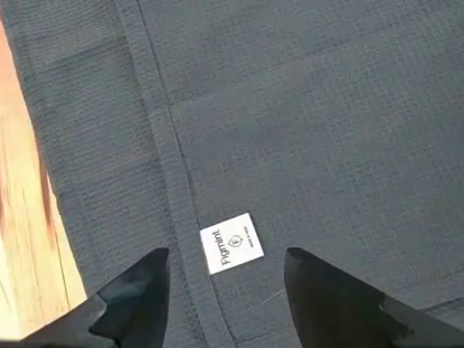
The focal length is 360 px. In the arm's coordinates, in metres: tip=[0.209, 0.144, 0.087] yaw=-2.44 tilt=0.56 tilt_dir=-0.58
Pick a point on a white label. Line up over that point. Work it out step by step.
White label: pixel (233, 243)
Spot straight below the gripper: (248, 263)
Offset right in the image ≈ -0.007 m
Offset up in the image ≈ 0.011 m
Image right, in the arm's axes = (cos(yaw), sin(yaw)) = (cos(-2.44), sin(-2.44)) = (-0.764, -0.645)
Image up, in the arm's axes = (-sin(yaw), cos(yaw)) = (0.645, -0.764)
Move = offset right * image right + offset up * image up = -0.007 * (-0.764, -0.645) + 0.011 * (0.645, -0.764) = (0.012, -0.004) m
Target = tip + move = (0.209, 0.144) + (0.012, -0.004) = (0.221, 0.140) m
Length of the move = sqrt(0.012^2 + (-0.004)^2) = 0.013 m
Lined up before moving (within 0.02 m)? 0.013 < 0.02, so yes
